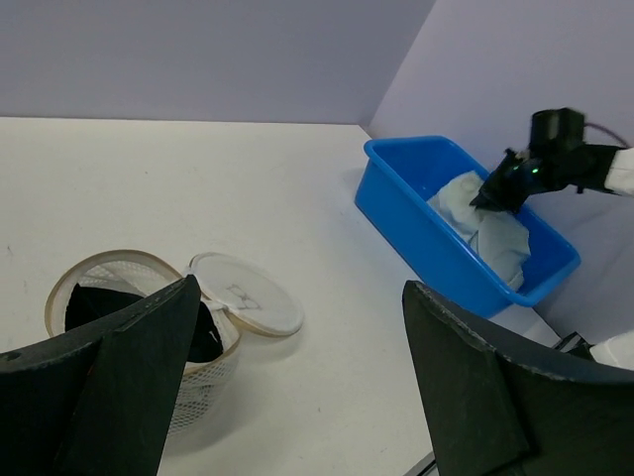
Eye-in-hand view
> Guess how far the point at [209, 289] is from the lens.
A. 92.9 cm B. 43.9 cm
B
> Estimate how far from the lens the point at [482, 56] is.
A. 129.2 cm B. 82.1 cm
B
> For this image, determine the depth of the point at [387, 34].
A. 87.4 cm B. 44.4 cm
A
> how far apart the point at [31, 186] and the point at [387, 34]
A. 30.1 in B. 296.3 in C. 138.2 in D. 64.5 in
A
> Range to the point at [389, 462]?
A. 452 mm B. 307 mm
A
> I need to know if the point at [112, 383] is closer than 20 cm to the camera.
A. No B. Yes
B
